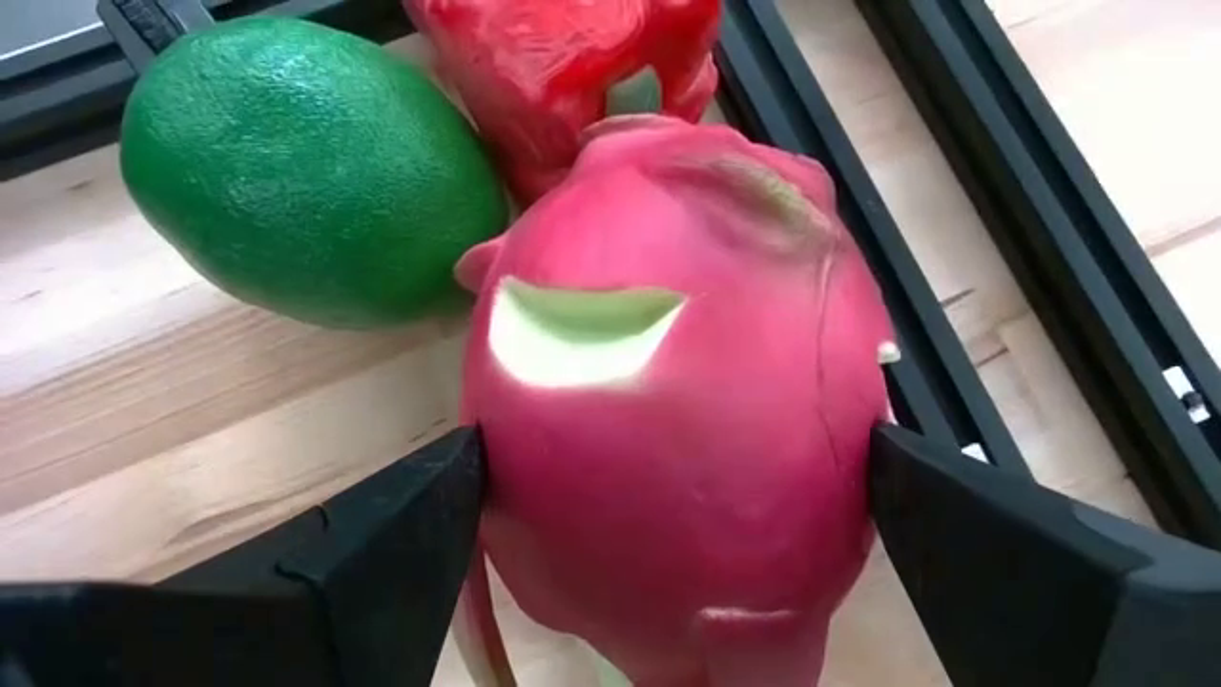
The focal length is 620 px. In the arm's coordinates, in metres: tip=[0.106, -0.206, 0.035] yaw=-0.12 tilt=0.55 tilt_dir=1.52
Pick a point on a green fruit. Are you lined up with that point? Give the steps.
Green fruit: pixel (306, 172)
Where the gripper would land: (682, 447)
Gap right in the image: about -0.075 m
Gap up in the image: about 0.054 m
Image right, in the arm's axes = (cos(yaw), sin(yaw)) = (cos(-0.12), sin(-0.12)) = (0.993, -0.120)
Image up, in the arm's axes = (-sin(yaw), cos(yaw)) = (0.120, 0.993)
Move = gap right * image right + gap up * image up = -0.075 * (0.993, -0.120) + 0.054 * (0.120, 0.993) = (-0.068, 0.063) m
New position = tip + move = (0.106, -0.206) + (-0.068, 0.063) = (0.038, -0.143) m
Distance to move = sqrt((-0.068)^2 + 0.063^2) = 0.093 m
Lined up (within 0.02 m)? 0.093 >= 0.02, so no
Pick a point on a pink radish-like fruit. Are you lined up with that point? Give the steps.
Pink radish-like fruit: pixel (678, 382)
Where the gripper would land: (682, 447)
Gap right in the image: about -0.002 m
Gap up in the image: about 0.010 m
Image right, in the arm's axes = (cos(yaw), sin(yaw)) = (cos(-0.12), sin(-0.12)) = (0.993, -0.120)
Image up, in the arm's axes = (-sin(yaw), cos(yaw)) = (0.120, 0.993)
Move = gap right * image right + gap up * image up = -0.002 * (0.993, -0.120) + 0.010 * (0.120, 0.993) = (-0.001, 0.010) m
New position = tip + move = (0.106, -0.206) + (-0.001, 0.010) = (0.105, -0.196) m
Distance to move = sqrt((-0.001)^2 + 0.010^2) = 0.010 m
Lined up (within 0.02 m)? 0.010 < 0.02, so yes
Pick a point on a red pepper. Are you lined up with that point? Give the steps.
Red pepper: pixel (573, 67)
Where the gripper would land: (682, 447)
Gap right in the image: about -0.021 m
Gap up in the image: about 0.077 m
Image right, in the arm's axes = (cos(yaw), sin(yaw)) = (cos(-0.12), sin(-0.12)) = (0.993, -0.120)
Image up, in the arm's axes = (-sin(yaw), cos(yaw)) = (0.120, 0.993)
Move = gap right * image right + gap up * image up = -0.021 * (0.993, -0.120) + 0.077 * (0.120, 0.993) = (-0.012, 0.079) m
New position = tip + move = (0.106, -0.206) + (-0.012, 0.079) = (0.094, -0.127) m
Distance to move = sqrt((-0.012)^2 + 0.079^2) = 0.080 m
Lined up (within 0.02 m)? 0.080 >= 0.02, so no
